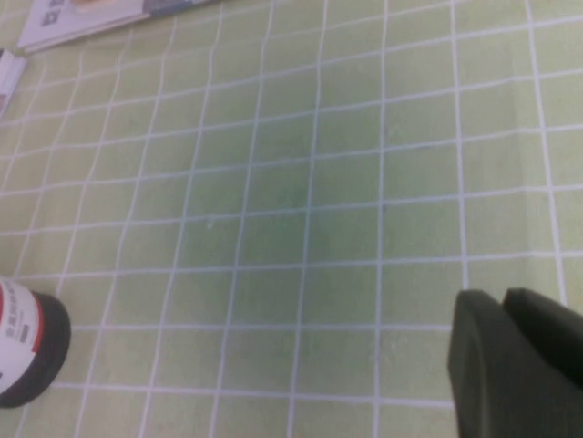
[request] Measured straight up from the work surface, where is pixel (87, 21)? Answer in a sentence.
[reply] Its height is 1.7cm.
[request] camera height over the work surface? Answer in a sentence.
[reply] It's 30.4cm up.
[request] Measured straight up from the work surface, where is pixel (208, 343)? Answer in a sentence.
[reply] It's 0.0cm up.
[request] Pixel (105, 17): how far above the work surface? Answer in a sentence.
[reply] Its height is 1.8cm.
